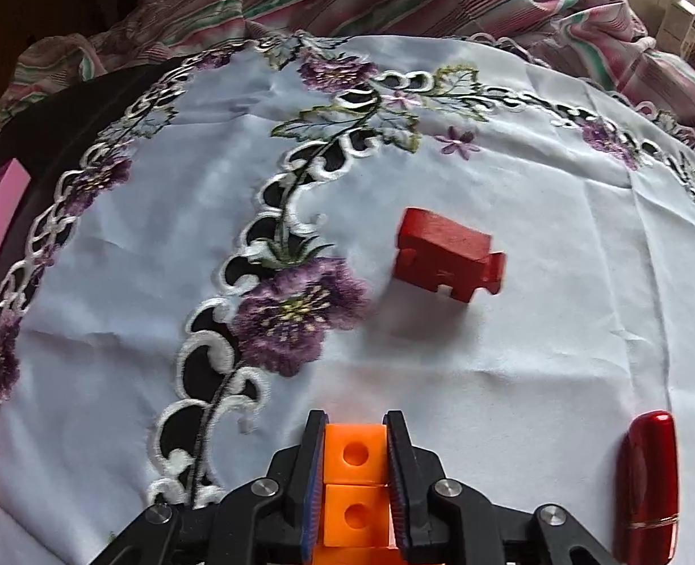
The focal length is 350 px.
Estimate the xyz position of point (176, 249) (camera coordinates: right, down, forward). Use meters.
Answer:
(-0.087, -0.019, 0.164)

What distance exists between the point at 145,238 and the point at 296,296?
9.6 cm

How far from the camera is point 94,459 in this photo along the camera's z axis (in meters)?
0.109

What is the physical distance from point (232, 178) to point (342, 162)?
6.3cm

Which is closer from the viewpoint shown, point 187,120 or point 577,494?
point 577,494

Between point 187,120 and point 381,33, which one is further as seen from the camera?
point 381,33

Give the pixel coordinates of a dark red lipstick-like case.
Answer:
[647,490]

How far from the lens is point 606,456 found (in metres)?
0.108

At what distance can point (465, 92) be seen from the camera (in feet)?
0.773

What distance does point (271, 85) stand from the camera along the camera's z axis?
241mm

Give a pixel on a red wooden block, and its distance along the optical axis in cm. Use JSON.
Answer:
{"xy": [445, 251], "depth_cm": 12.7}

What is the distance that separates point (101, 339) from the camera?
13.8 centimetres

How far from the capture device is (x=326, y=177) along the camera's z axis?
18.7 cm

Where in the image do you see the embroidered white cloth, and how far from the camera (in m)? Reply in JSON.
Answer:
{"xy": [533, 169], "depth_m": 0.194}

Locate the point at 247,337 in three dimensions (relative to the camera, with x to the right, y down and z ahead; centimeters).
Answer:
(-4.1, 2.2, 14.0)

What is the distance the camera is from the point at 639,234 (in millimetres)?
169

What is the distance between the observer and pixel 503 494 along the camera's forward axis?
0.105 m

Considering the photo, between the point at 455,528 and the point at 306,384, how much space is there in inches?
3.26

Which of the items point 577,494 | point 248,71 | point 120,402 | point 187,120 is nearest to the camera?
point 577,494

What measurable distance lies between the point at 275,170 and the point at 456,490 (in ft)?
0.588
